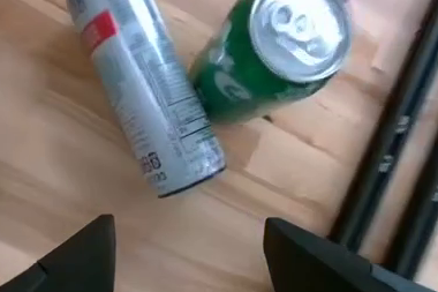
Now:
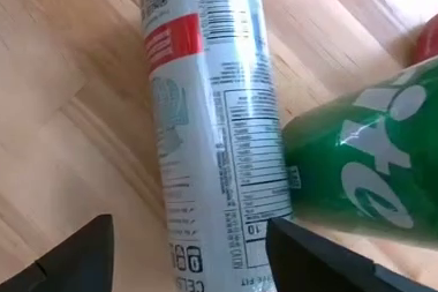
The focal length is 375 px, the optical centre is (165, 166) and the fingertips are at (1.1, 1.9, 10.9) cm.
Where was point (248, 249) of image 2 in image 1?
[184, 142]
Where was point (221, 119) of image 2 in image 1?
[143, 70]
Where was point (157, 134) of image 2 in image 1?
[107, 93]
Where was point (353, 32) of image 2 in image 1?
out of view
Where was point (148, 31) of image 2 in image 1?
[80, 29]
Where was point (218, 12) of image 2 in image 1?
[121, 3]
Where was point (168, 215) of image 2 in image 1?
[131, 142]
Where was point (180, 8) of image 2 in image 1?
[96, 8]
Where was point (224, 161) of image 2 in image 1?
[152, 95]
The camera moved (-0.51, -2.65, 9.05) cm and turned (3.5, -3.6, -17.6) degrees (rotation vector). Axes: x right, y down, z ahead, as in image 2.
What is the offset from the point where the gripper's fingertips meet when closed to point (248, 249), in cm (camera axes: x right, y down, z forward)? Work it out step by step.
Match in image 1: (184, 142)
Lens distortion: small
With the camera's turn undone = (184, 142) rotated by (-3.5, 3.6, 17.6) degrees = (210, 175)
Shift in y = 175 - 249 = -74 px
Pixels from centre = 175 - 166 = 9 px
Depth = (focal length * move down - pixels from centre * move ahead) / shift = (375 * (-2.65) - 9 * 9.05) / (-74) = (-993.75 - 81.45) / (-74) = -1075.2 / (-74) = 14.5 cm
Right of the camera = (x - centre x) * depth / focal length = (248 - 165) * 14.5 / 375 = 3.2 cm
Down from the camera = (y - centre y) * depth / focal length = (249 - 166) * 14.5 / 375 = 3.2 cm
From the fingertips = (right, down, depth) - fingertips = (3.2, 3.2, 14.5) - (1.1, 1.9, 10.9) = (2.1, 1.3, 3.6) cm
If I closed now, would that point be between the fingertips? no
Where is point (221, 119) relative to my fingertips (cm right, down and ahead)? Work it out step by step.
Match in image 1: (143, 70)
Lens distortion: small
With the camera's turn undone = (143, 70) rotated by (-3.5, 3.6, 17.6) degrees = (193, 95)
Shift in x = 193 - 221 = -28 px
Pixels from centre = 193 - 165 = 28 px
Depth = (focal length * move right - pixels from centre * move ahead) / shift = (375 * (-0.51) - 28 * 9.05) / (-28) = (-191.25 - 253.4) / (-28) = -444.65 / (-28) = 15.9 cm
Right of the camera = (x - centre x) * depth / focal length = (221 - 165) * 15.9 / 375 = 2.4 cm
Down from the camera = (y - centre y) * depth / focal length = (119 - 166) * 15.9 / 375 = -2.0 cm
From the fingertips = (right, down, depth) - fingertips = (2.4, -2.0, 15.9) - (1.1, 1.9, 10.9) = (1.3, -3.9, 5.0) cm
If I closed now, would that point be between the fingertips? no
